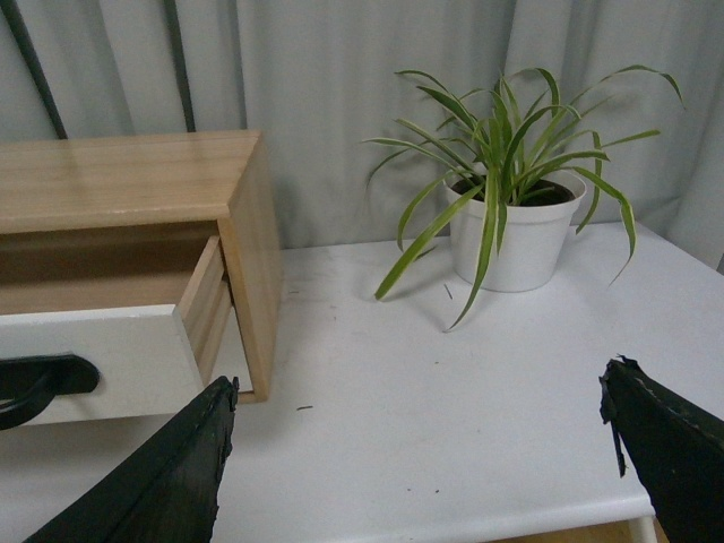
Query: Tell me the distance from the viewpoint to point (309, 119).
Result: 0.621 metres
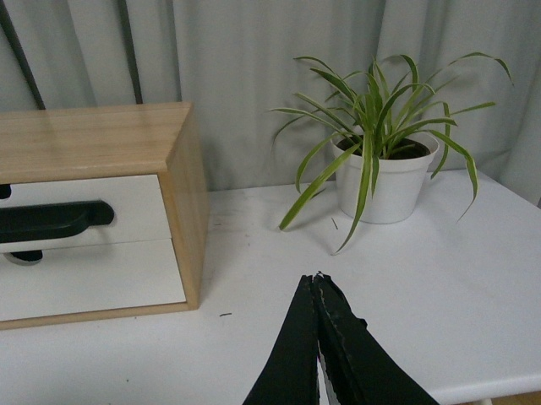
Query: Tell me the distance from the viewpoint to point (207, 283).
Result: 0.492 metres
